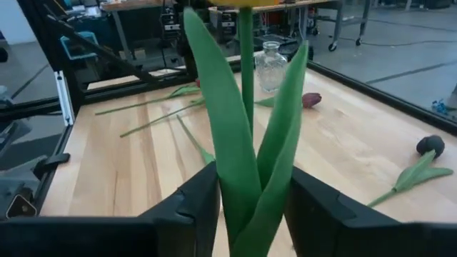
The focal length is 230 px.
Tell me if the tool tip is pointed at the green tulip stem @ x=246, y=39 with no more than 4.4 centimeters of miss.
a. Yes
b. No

b.

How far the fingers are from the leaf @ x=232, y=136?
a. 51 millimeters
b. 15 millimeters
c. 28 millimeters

c.

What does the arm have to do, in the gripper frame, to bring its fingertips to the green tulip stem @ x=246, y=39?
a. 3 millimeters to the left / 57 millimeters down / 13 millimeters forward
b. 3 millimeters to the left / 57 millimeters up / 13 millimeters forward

b.

